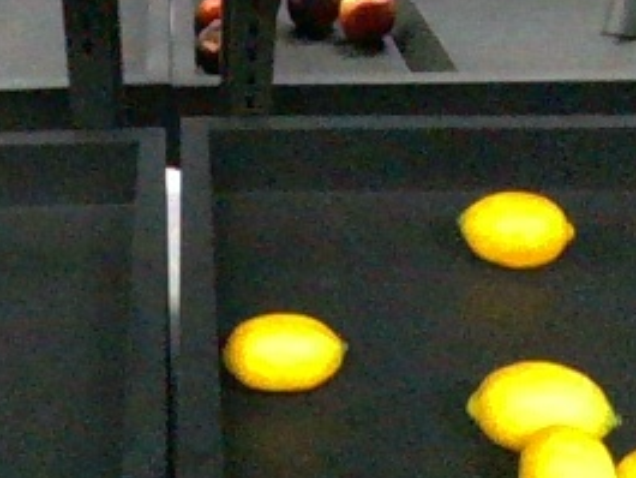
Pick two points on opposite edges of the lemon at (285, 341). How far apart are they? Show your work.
True size ~ 5.7 cm
Edges: (285, 313), (285, 390)
Size in the image = 390 - 313 = 77 px
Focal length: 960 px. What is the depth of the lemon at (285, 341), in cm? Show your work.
Distance from the camera = focal length * true size / size in the image = 960 * 5.7 / 77 = 71.1 cm
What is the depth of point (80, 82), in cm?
93.8
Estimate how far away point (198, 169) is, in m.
0.85
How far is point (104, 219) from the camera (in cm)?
90.7
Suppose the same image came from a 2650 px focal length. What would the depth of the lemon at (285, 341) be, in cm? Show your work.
Distance from the camera = focal length * true size / size in the image = 2650 * 5.7 / 77 = 196.2 cm
